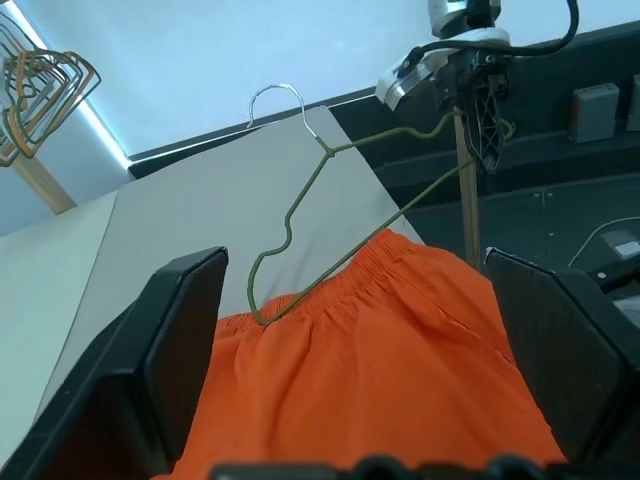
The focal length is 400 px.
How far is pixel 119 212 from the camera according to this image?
0.663 metres

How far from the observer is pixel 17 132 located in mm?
565

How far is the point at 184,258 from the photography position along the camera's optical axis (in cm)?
9.1

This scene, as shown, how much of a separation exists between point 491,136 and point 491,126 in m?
0.010

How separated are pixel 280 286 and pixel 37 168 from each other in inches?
23.69

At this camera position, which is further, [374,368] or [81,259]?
[81,259]

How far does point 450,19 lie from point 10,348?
24.28 inches

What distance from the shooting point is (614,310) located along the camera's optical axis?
0.069m

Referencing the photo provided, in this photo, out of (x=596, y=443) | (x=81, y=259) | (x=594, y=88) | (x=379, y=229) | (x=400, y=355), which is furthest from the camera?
(x=594, y=88)

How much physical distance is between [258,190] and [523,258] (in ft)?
1.593

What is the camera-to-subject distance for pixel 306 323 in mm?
320

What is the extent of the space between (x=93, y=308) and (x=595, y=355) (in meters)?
0.529

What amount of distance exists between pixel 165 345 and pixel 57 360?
1.518 ft

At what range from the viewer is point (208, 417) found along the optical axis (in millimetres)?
281

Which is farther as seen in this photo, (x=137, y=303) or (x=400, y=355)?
(x=400, y=355)

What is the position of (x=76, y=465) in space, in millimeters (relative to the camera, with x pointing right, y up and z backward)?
(-37, -34, -59)

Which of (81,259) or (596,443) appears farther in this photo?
(81,259)

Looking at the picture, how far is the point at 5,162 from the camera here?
609mm

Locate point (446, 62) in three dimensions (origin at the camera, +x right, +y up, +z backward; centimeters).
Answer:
(11.7, 16.4, -35.9)

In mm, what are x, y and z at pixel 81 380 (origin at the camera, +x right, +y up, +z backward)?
(-38, -23, -62)

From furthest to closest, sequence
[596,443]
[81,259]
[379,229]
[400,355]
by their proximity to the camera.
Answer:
[81,259] → [379,229] → [400,355] → [596,443]

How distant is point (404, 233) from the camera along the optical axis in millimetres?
393

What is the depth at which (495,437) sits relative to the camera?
22.6 centimetres
